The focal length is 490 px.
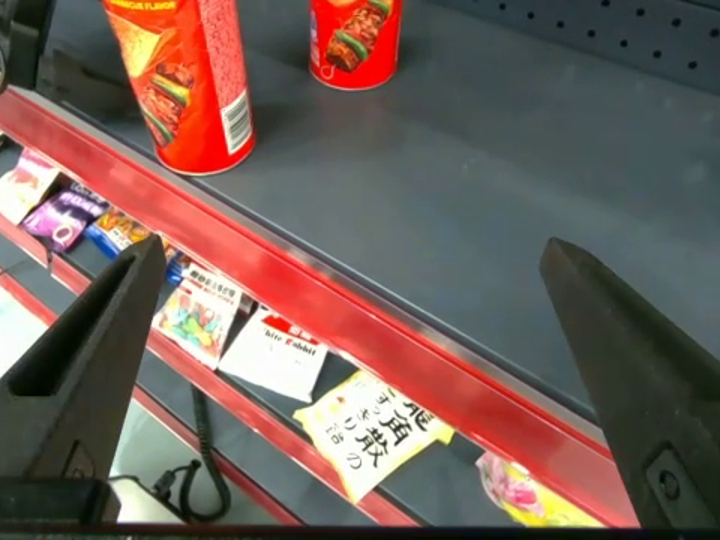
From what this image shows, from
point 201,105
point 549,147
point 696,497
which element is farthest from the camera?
point 549,147

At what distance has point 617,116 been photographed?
36.7cm

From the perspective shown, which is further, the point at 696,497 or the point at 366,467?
the point at 366,467

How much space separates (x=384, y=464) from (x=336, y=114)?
42.1 centimetres

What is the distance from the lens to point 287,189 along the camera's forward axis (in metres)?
0.294

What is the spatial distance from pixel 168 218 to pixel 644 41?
372 mm

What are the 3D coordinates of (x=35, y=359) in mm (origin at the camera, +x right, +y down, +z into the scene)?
(-56, 15, 79)

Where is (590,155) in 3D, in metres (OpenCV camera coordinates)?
(0.149, -0.075, 0.338)

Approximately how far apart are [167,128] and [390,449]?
46.7 centimetres

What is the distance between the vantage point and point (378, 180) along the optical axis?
306 millimetres

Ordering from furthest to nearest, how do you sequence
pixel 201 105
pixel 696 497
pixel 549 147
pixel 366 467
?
1. pixel 366 467
2. pixel 549 147
3. pixel 201 105
4. pixel 696 497

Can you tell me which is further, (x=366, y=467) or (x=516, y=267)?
(x=366, y=467)

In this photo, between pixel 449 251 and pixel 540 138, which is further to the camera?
pixel 540 138

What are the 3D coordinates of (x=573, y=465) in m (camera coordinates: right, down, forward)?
(0.094, 0.088, 0.230)

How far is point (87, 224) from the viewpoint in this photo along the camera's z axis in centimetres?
77.6

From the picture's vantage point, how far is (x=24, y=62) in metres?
0.285

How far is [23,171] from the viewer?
823mm

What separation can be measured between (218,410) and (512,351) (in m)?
0.902

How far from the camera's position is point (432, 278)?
264mm

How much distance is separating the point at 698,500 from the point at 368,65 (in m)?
0.325

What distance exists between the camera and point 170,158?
0.284 m

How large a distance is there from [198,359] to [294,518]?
17.92 inches

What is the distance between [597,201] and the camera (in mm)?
311
